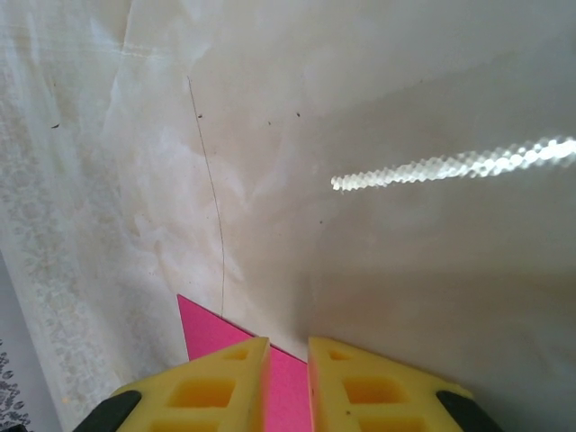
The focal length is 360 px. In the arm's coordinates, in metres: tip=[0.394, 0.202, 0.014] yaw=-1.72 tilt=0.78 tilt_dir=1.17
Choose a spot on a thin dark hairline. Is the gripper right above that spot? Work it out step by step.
Thin dark hairline: at (214, 198)
Going straight down, the gripper lands at: (301, 346)
Error right in the image ≈ -0.033 m
Error up in the image ≈ 0.038 m
Image right, in the arm's axes = (cos(yaw), sin(yaw)) = (cos(-1.72), sin(-1.72)) = (-0.149, -0.989)
Image up, in the arm's axes = (-sin(yaw), cos(yaw)) = (0.989, -0.149)
Move = error right × image right + error up × image up = -0.033 × (-0.149, -0.989) + 0.038 × (0.989, -0.149) = (0.042, 0.027) m
Target = tip + move = (0.394, 0.202) + (0.042, 0.027) = (0.436, 0.229) m
Length of the move = √(0.042² + 0.027²) = 0.050 m
Lined up (within 0.02 m)? 0.050 ≥ 0.02, so no
